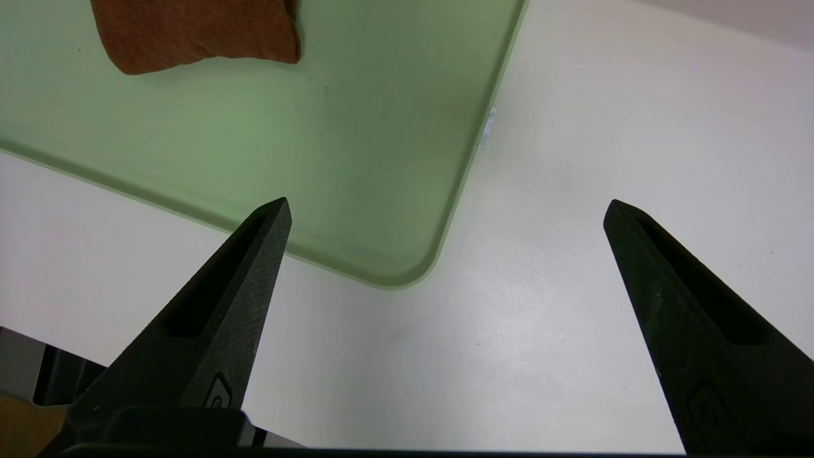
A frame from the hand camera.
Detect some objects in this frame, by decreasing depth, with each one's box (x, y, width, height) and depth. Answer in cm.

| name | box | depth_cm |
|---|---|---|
| green tray | [0, 0, 525, 288] | 28.3 |
| brown cloth | [91, 0, 209, 74] | 24.4 |

